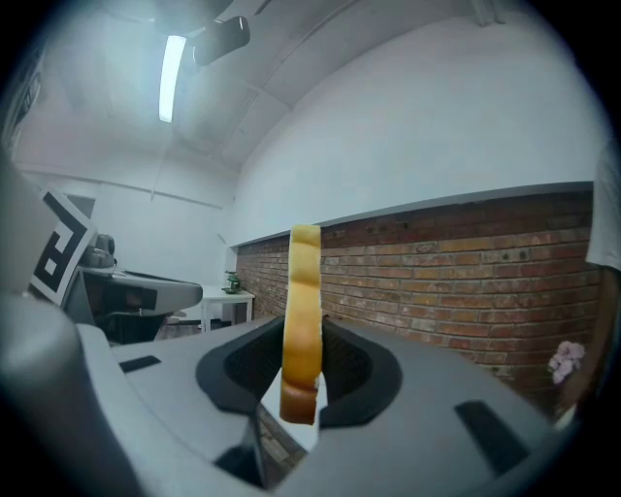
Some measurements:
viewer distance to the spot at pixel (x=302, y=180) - 41.9 inches.
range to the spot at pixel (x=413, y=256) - 23.5 inches.
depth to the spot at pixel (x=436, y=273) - 20.1 inches.
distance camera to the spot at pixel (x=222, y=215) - 95.3 inches.
